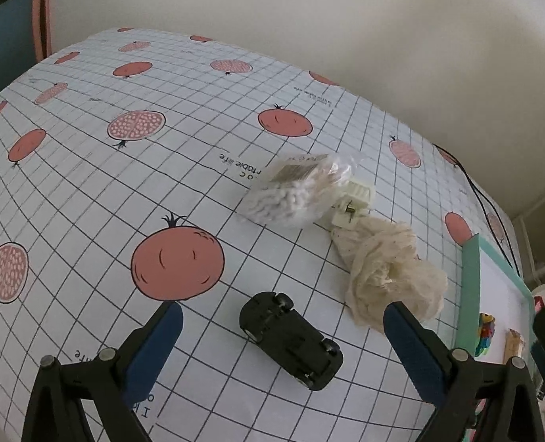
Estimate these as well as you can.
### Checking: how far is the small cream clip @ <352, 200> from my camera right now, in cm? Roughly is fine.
20 cm.

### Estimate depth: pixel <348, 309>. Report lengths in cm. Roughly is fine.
18 cm.

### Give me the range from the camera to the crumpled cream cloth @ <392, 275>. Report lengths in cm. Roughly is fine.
17 cm.

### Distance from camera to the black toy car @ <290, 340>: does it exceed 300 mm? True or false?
False.

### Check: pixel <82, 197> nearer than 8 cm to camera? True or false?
False.

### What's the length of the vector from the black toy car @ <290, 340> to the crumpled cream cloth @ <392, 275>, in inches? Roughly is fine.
4 in.

